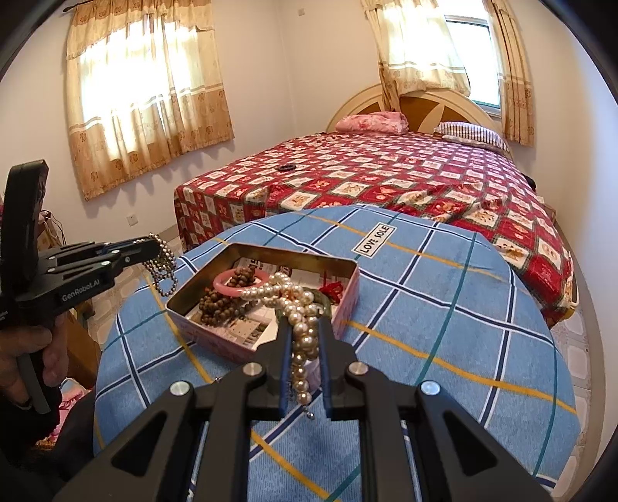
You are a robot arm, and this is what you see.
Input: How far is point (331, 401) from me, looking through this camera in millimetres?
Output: 63 mm
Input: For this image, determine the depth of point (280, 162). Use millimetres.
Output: 1054 mm
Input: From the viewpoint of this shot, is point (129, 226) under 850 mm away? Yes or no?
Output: no
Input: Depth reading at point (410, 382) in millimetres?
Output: 179 mm
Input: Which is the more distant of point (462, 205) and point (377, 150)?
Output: point (377, 150)
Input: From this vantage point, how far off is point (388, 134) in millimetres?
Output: 1608 mm
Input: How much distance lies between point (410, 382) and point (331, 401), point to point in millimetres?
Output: 160 mm
